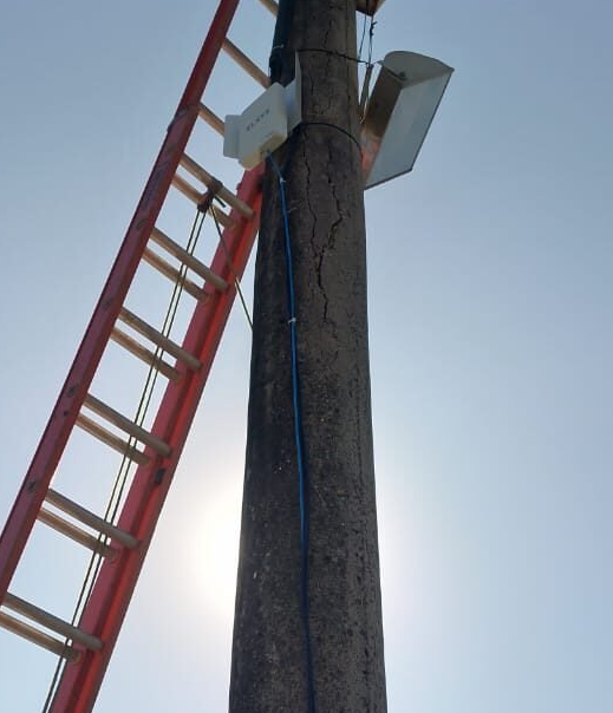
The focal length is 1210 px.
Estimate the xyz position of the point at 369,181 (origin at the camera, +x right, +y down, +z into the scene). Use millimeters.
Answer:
(212, -597, 4110)

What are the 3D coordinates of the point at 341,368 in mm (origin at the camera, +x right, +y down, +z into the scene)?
(89, 31, 3061)

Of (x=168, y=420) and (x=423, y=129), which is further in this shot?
(x=168, y=420)

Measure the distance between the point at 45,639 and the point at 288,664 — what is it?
275cm

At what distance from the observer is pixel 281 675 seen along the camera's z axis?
257cm

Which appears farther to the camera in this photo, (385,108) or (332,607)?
(385,108)

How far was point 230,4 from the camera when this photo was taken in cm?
662

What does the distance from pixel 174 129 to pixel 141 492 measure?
192 cm

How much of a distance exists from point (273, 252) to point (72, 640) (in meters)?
2.46

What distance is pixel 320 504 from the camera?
9.16 ft

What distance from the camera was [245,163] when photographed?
12.0 ft

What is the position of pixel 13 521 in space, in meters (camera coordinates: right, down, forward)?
(-1.21, 0.68, 4.94)

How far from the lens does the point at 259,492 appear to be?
2.89 meters

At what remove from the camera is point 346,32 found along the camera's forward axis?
3959 mm

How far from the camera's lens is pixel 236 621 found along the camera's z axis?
2773 mm

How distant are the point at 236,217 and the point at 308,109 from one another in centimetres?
282

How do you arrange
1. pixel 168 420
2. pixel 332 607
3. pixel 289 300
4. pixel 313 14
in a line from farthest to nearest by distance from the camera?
pixel 168 420, pixel 313 14, pixel 289 300, pixel 332 607

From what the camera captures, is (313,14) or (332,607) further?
(313,14)

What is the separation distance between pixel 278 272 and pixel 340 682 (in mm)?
1169

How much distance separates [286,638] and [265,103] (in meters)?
1.73

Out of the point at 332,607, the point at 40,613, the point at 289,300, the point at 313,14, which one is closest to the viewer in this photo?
the point at 332,607

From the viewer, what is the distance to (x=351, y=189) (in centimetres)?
349

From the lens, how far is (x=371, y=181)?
13.4 feet
